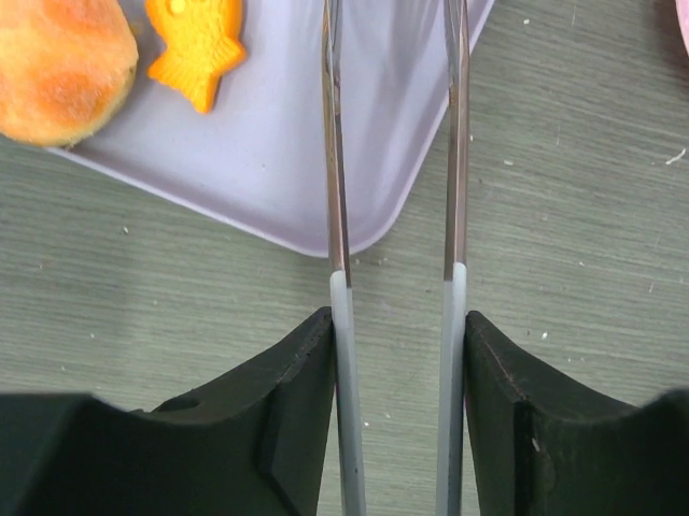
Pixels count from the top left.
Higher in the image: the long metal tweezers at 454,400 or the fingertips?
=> the fingertips
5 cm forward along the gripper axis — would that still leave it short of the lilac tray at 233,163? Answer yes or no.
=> yes
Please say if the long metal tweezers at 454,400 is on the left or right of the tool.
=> right
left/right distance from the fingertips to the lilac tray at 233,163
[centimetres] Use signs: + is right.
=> -7.4
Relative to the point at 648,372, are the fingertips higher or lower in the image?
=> higher
